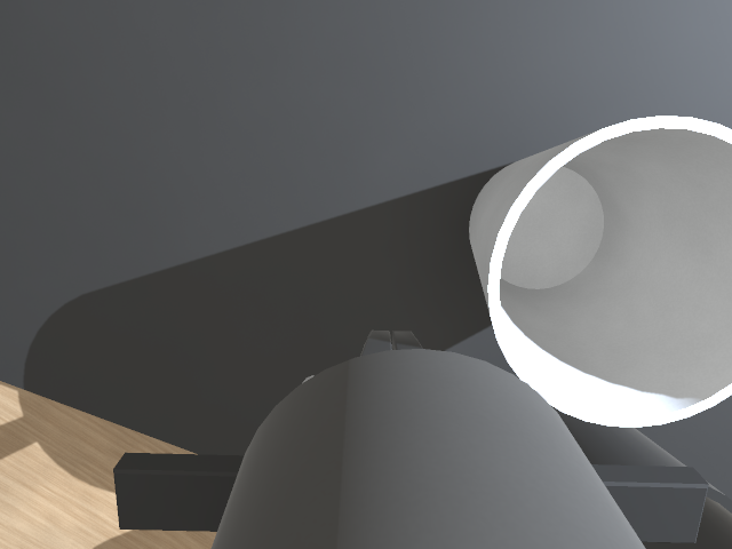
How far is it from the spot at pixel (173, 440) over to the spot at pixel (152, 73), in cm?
16.3 cm
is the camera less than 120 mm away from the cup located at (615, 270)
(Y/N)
N
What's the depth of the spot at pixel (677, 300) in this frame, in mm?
188 mm
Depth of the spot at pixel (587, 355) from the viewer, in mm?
190 mm
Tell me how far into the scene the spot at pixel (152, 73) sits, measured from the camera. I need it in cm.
22.5 cm
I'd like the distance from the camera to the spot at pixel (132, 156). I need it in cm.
23.2 cm
